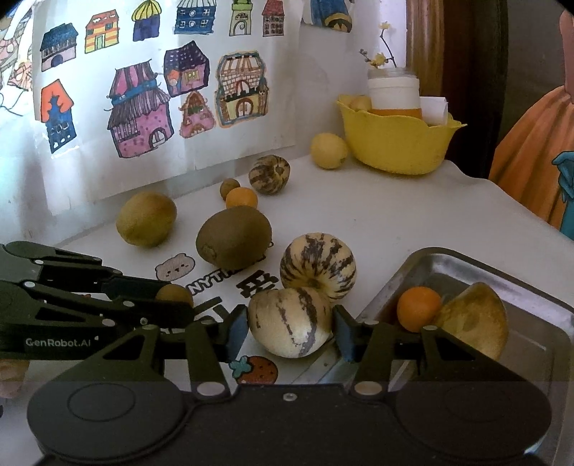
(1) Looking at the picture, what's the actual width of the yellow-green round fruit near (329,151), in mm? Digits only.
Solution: 56
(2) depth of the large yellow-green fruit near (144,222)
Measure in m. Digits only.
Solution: 0.226
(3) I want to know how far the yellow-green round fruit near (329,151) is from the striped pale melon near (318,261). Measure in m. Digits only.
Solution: 0.256
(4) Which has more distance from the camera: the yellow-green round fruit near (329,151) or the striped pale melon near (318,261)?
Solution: yellow-green round fruit
